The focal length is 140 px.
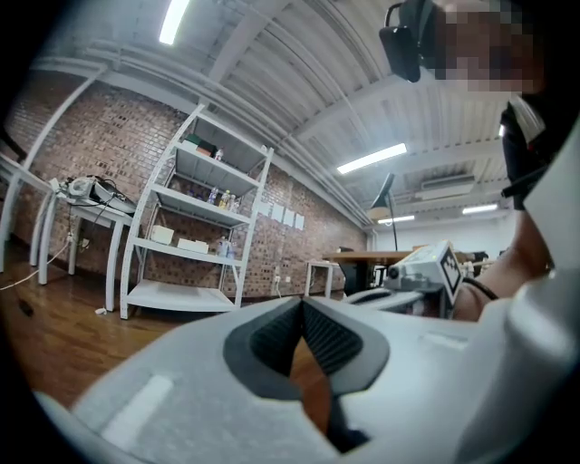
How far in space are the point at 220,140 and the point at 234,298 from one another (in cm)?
191.9

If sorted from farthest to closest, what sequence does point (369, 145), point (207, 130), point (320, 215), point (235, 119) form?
point (320, 215)
point (369, 145)
point (235, 119)
point (207, 130)

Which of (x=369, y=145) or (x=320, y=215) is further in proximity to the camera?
(x=320, y=215)

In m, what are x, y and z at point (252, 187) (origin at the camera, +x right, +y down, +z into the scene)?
(-0.444, -0.473, 1.425)

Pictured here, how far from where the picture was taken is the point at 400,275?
15.6 centimetres

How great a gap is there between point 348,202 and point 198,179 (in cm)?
321.6

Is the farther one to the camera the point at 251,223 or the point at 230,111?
the point at 230,111

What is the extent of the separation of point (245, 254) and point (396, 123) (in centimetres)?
283.2

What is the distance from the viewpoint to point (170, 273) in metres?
1.143

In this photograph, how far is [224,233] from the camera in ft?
5.302

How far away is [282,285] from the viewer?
83.61 inches

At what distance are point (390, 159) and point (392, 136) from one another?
2.336ft

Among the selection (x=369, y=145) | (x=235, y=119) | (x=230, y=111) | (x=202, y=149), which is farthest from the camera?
(x=369, y=145)

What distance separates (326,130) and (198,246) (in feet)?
8.232

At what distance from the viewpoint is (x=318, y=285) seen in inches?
104.86

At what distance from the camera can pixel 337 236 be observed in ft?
11.184

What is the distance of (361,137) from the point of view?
198.8cm

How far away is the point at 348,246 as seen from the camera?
12.388 feet

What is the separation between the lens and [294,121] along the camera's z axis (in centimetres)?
196.5

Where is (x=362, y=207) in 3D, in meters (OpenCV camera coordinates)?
(2.132, -0.692, 3.942)

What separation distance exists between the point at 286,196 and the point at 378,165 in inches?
84.30

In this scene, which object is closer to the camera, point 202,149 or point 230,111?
point 202,149

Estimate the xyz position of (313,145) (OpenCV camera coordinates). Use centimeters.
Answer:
(38.4, -163.0, 236.3)
